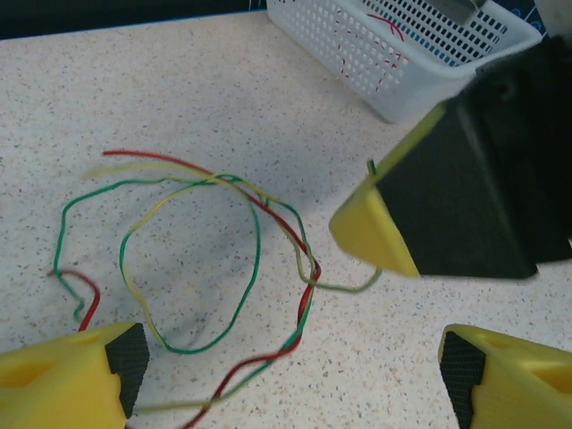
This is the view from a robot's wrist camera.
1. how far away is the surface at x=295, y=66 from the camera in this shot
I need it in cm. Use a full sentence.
The surface at x=295, y=66 appears at a camera distance of 47.7 cm.
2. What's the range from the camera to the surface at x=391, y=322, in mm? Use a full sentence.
The depth of the surface at x=391, y=322 is 287 mm.
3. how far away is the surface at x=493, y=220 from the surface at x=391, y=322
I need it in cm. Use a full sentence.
The estimated distance from the surface at x=493, y=220 to the surface at x=391, y=322 is 20.7 cm.
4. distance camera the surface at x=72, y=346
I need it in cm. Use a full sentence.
Looking through the camera, the surface at x=72, y=346 is about 7.7 cm away.
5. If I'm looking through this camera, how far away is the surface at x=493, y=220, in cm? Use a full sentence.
Measured from the camera, the surface at x=493, y=220 is 10.1 cm away.
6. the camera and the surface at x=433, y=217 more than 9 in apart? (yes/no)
No.
